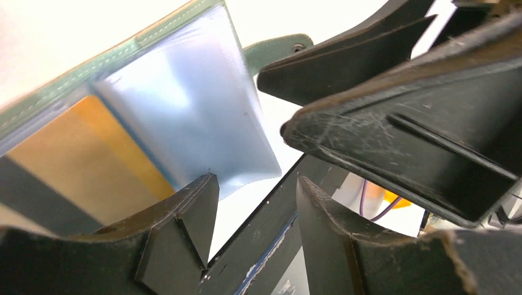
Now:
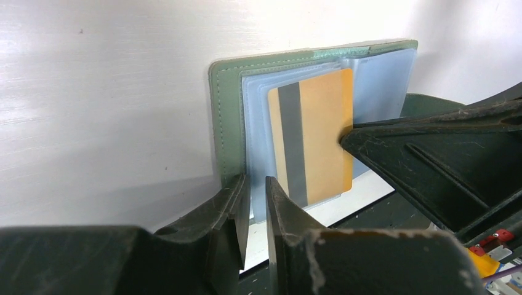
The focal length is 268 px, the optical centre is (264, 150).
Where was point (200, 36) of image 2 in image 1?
out of view
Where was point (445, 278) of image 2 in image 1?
on the gripper
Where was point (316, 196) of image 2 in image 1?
hidden
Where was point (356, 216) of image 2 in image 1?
[267, 202]
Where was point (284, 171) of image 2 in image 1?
hidden
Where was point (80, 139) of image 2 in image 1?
out of view
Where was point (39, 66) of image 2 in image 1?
out of view
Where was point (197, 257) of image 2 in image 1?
on the gripper
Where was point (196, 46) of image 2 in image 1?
out of view
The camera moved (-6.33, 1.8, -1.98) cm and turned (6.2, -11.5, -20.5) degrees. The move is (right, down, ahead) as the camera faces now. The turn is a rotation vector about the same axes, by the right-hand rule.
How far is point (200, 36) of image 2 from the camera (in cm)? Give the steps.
Same point in image 1: out of view, so can't triangulate
Depth ~ 10.7 cm
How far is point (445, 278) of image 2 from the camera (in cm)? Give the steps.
Same point in image 1: it moves with the camera, so can't triangulate
Depth ~ 3.0 cm
